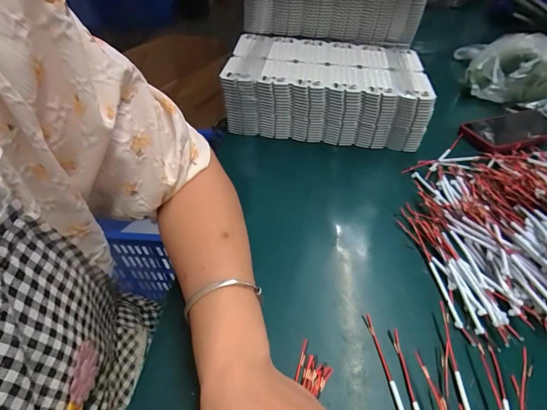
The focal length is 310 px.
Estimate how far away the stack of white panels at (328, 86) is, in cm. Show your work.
Endpoints: (220, 80), (434, 102)
Physical size ≈ 35.5 cm
Apparent size = √((434 - 220)² + (102 - 80)²) = 215 px
Distance = focal length × physical size / apparent size = 310 × 35.5 / 215 = 51.2 cm
